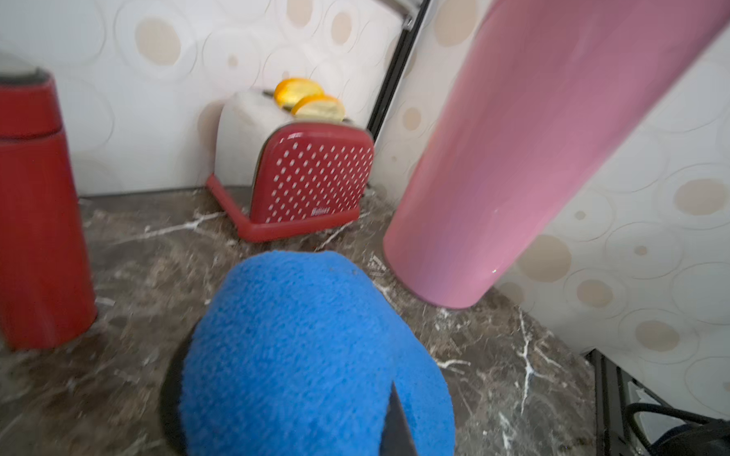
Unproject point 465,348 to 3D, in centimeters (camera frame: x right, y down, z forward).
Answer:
(16.3, 18.5, 45.5)

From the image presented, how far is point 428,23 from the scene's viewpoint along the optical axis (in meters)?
0.706

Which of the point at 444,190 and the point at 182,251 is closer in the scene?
the point at 444,190

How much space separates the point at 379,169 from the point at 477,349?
1.853 feet

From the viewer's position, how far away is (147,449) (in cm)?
6.2

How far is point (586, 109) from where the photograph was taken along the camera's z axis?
99mm

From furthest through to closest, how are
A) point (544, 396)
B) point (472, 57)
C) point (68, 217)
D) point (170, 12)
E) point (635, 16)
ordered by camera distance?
point (544, 396) > point (170, 12) > point (68, 217) > point (472, 57) > point (635, 16)

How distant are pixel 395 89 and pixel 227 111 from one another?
49.9 cm

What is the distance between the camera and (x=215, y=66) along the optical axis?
0.466 m

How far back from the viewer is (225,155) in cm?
44.9

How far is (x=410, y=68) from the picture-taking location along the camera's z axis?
758 millimetres

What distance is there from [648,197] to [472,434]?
0.518m

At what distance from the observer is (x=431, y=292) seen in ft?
0.480

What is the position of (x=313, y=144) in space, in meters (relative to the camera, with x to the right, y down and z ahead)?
(-0.079, -0.119, 0.420)

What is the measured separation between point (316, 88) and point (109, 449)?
488 mm

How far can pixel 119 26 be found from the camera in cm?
35.7

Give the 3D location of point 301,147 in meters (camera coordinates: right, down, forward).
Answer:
(-0.095, -0.112, 0.407)

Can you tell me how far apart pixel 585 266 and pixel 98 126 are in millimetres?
913

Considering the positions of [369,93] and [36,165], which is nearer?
[36,165]

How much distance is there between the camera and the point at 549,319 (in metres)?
0.659

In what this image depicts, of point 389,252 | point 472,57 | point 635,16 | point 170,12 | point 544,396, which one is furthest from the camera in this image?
point 544,396

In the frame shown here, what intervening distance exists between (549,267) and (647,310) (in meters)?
0.170
